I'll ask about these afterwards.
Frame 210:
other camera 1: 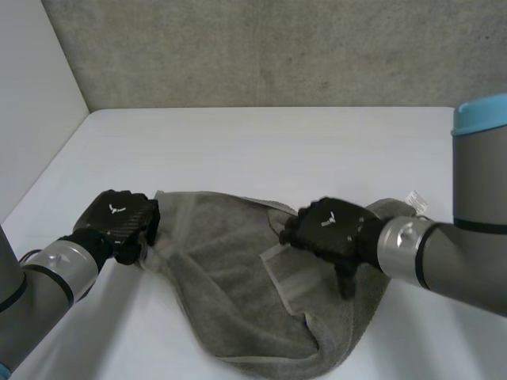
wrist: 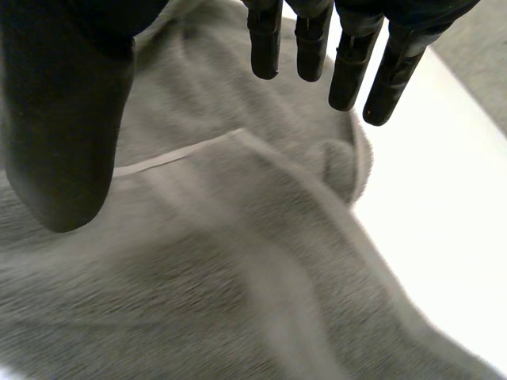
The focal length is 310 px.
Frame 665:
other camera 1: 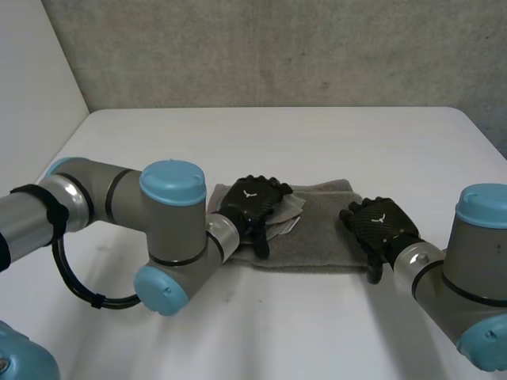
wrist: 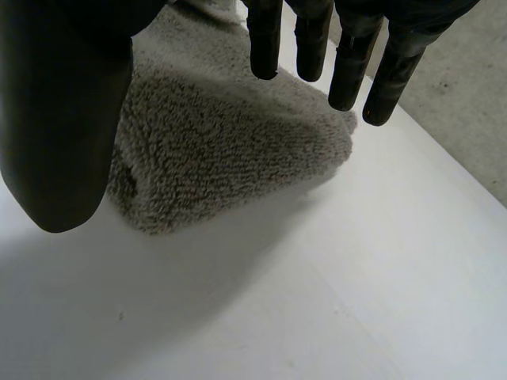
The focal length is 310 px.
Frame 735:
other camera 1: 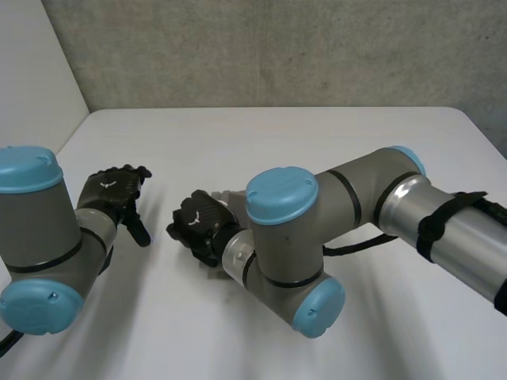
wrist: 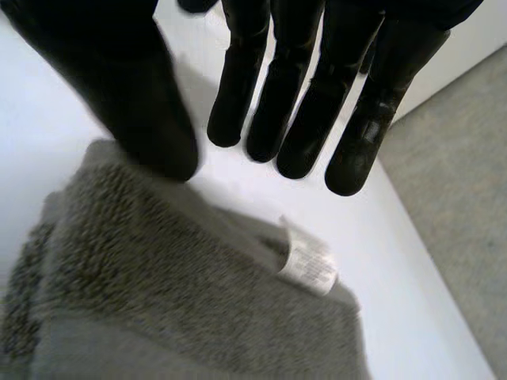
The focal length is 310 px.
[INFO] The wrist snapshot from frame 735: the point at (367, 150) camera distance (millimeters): 113
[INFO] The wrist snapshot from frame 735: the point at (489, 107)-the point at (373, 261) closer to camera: point at (373, 261)
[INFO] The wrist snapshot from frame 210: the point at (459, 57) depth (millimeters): 676
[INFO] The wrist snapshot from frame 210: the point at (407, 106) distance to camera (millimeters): 487
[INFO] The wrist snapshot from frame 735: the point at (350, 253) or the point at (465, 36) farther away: point at (465, 36)
